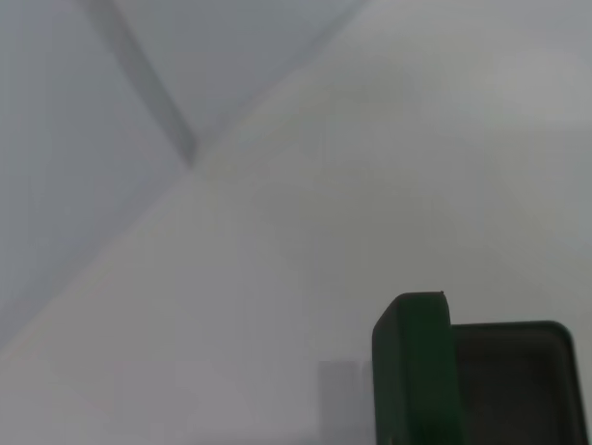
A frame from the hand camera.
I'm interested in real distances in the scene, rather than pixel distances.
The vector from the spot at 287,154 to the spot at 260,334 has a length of 22 centimetres.
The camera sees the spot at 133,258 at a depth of 68 centimetres.
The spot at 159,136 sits 64 centimetres from the camera.
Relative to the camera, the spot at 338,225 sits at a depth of 65 centimetres.
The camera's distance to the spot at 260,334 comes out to 61 centimetres.
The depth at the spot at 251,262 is 65 centimetres.
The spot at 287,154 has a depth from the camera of 70 centimetres.
